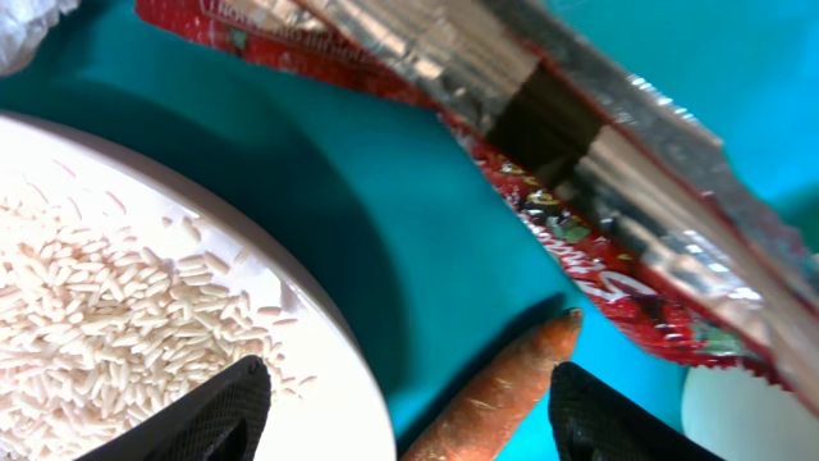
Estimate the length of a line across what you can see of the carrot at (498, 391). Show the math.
Actual span ≈ 1.6 cm
Edges: (479, 374), (525, 416)
Apparent span = √((525 - 479)² + (416 - 374)²) = 62 px
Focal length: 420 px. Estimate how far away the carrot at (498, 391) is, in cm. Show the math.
Depth = focal length · actual span / apparent span = 420 · 1.6 / 62 = 10.8 cm
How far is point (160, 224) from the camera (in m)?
0.096
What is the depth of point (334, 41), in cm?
6.5
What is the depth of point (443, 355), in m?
0.120
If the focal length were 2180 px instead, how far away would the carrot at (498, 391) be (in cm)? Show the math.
Depth = focal length · actual span / apparent span = 2180 · 1.6 / 62 = 56.3 cm
